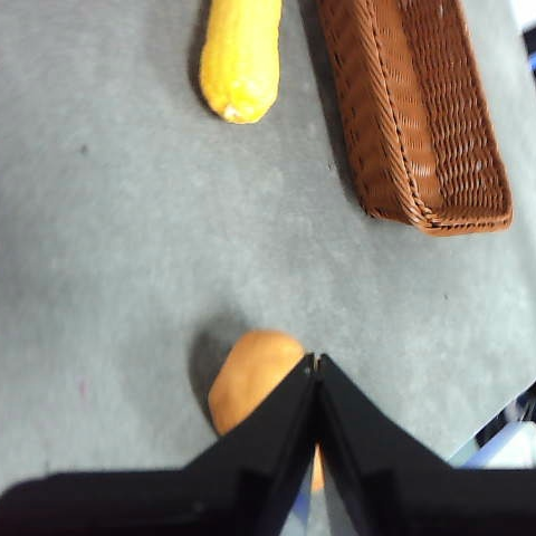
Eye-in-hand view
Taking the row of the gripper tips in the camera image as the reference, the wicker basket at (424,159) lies above it.
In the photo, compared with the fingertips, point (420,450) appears lower.
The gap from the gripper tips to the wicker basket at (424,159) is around 0.389 m.
